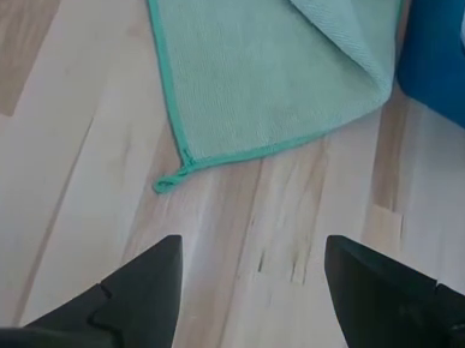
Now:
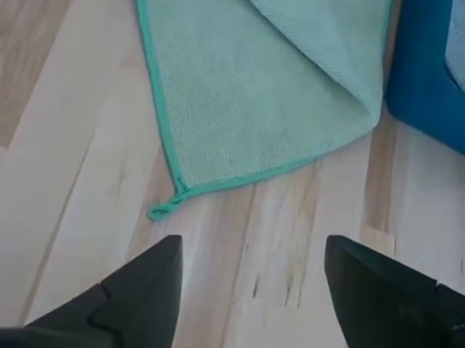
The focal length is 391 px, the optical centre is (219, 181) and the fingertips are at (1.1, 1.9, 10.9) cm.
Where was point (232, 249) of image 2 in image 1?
[237, 223]
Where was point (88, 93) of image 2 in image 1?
[92, 62]
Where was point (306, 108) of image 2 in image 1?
[316, 82]
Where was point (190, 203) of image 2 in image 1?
[196, 176]
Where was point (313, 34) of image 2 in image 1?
[324, 4]
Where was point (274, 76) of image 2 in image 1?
[283, 47]
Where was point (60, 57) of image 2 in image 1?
[64, 23]
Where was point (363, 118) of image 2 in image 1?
[373, 93]
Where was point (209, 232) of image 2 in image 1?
[214, 205]
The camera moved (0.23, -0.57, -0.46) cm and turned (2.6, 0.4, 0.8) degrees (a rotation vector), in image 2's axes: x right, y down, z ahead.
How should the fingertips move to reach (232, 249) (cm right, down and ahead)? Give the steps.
Match in image 1: (237, 223)
Lens distortion: small
Without the rotation = (237, 223) rotated by (-2.6, -0.4, -0.8) degrees = (235, 241)
Parallax in y = 241 - 249 = -8 px, too small to triangulate
Estimated depth ≈ 27.4 cm
Right of the camera = (x - centre x) · depth / focal length = (232 - 219) · 27.4 / 391 = 0.9 cm
Down from the camera = (y - centre y) · depth / focal length = (249 - 181) · 27.4 / 391 = 4.8 cm
From the fingertips = (right, down, depth) - fingertips = (0.9, 4.8, 27.4) - (1.1, 1.9, 10.9) = (-0.2, 2.9, 16.5) cm
Between the fingers? no
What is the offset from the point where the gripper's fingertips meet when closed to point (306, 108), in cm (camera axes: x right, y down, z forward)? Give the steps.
Match in image 1: (316, 82)
Lens distortion: small
Without the rotation = (316, 82) rotated by (-2.6, -0.4, -0.8) degrees = (311, 100)
Parallax in y = 100 - 108 = -8 px, too small to triangulate
Estimated depth ≈ 31.3 cm
Right of the camera = (x - centre x) · depth / focal length = (306 - 219) · 31.3 / 391 = 7.0 cm
Down from the camera = (y - centre y) · depth / focal length = (108 - 181) · 31.3 / 391 = -5.8 cm
From the fingertips = (right, down, depth) - fingertips = (7.0, -5.8, 31.3) - (1.1, 1.9, 10.9) = (5.9, -7.7, 20.4) cm
Between the fingers? no
